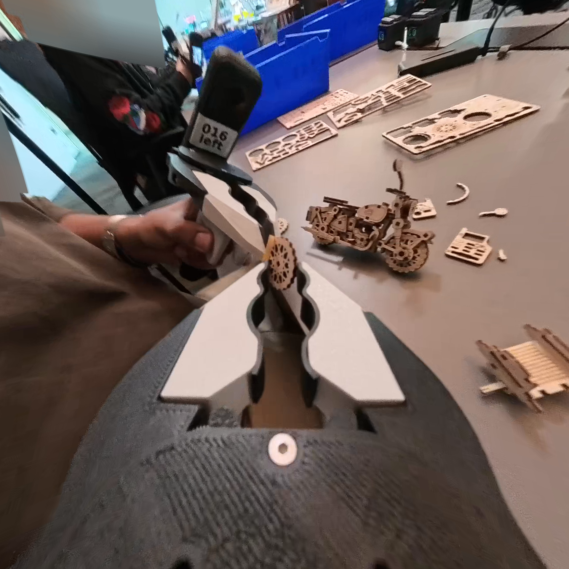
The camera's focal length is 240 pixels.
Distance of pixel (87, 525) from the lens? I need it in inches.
1.6 in
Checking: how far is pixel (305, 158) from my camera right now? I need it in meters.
0.408 m
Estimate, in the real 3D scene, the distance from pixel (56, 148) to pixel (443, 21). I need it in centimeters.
549.5 cm
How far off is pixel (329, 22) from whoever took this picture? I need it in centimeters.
69.4 cm
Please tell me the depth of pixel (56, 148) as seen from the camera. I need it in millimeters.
4007 mm
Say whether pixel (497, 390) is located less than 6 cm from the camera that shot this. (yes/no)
no
